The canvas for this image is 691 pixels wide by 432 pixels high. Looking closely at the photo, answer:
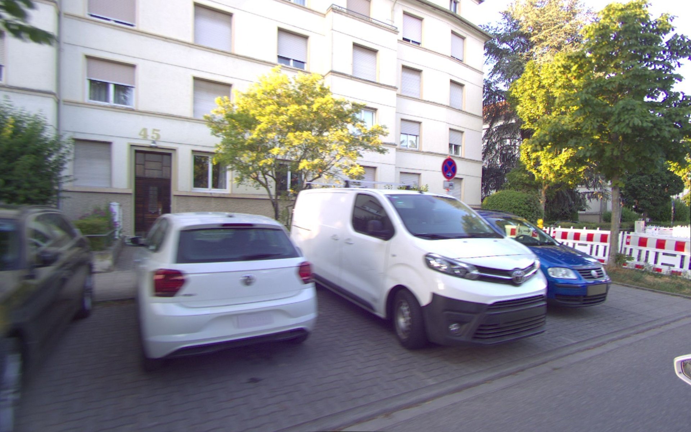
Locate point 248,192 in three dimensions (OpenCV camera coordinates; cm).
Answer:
(-455, -116, 1611)

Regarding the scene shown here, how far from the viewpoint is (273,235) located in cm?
409

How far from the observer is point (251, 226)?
12.2 feet

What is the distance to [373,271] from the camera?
15.4ft

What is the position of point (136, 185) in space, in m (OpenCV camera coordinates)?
(-8.52, -1.29, 14.26)

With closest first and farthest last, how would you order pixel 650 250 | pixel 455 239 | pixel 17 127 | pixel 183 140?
pixel 455 239, pixel 17 127, pixel 650 250, pixel 183 140

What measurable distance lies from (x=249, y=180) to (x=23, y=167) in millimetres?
7101

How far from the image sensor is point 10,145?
7902 mm

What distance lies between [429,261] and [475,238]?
0.80m

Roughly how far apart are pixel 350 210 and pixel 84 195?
12.5m

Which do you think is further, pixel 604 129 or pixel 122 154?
pixel 122 154

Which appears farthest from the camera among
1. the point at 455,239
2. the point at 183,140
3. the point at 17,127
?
the point at 183,140

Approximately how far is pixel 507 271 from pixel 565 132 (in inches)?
331

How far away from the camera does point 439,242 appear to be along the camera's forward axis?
4.00 meters

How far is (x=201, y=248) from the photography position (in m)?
3.31

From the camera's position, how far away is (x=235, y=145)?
436 inches

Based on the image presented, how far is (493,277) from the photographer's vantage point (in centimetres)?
379

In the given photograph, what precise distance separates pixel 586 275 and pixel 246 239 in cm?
530

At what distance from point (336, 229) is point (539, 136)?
7763 mm

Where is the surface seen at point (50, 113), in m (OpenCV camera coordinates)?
(-10.26, -3.48, 12.21)

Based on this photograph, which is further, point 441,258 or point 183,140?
point 183,140

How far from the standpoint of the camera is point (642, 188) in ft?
111

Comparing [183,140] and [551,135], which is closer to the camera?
[551,135]
